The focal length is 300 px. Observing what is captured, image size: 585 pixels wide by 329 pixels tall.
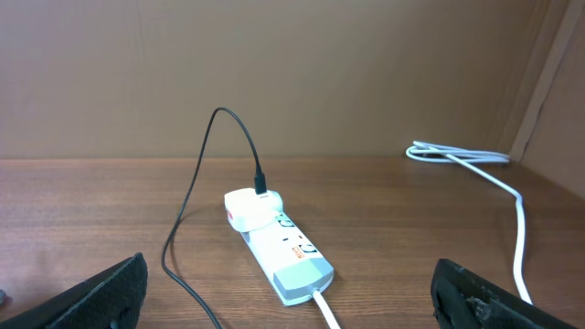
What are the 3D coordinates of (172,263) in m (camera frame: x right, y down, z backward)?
(-0.141, 0.120, -0.355)

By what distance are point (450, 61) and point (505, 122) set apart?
0.691ft

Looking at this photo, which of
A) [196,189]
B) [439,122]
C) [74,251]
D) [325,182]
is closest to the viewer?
[74,251]

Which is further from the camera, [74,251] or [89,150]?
[89,150]

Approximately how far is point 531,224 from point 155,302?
1.737 feet

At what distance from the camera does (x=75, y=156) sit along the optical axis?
0.631 m

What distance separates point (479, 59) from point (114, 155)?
0.789m

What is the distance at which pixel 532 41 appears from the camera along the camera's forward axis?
58.9 centimetres

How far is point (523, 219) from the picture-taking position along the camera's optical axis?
1.471ft

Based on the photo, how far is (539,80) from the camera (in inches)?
24.39

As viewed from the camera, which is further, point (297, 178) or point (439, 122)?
point (439, 122)

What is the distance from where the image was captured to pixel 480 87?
623 mm

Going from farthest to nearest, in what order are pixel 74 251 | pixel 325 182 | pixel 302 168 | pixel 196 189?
1. pixel 302 168
2. pixel 325 182
3. pixel 196 189
4. pixel 74 251

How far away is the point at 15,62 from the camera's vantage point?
54.5 cm

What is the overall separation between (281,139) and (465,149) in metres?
0.431

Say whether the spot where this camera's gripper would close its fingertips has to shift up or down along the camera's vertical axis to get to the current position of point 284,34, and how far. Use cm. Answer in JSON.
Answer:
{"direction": "up", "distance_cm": 27.7}

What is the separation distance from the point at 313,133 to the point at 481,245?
0.368 m

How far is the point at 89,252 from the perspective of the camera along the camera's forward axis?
36.8 cm

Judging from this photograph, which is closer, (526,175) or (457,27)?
(457,27)

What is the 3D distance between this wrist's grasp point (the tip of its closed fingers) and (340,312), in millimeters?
241

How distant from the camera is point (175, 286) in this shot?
323 millimetres

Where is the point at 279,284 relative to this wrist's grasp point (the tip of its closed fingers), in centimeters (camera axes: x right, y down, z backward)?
(-1.0, 9.1, -21.2)

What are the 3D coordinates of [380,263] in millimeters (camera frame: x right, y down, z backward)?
(112, 123, -363)

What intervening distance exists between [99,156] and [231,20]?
1.324 ft

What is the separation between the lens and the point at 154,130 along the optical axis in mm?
618

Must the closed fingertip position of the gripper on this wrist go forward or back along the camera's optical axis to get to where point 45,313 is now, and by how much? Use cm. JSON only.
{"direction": "back", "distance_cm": 3.6}

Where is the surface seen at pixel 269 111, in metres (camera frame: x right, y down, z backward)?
(-0.042, -0.109, -0.616)
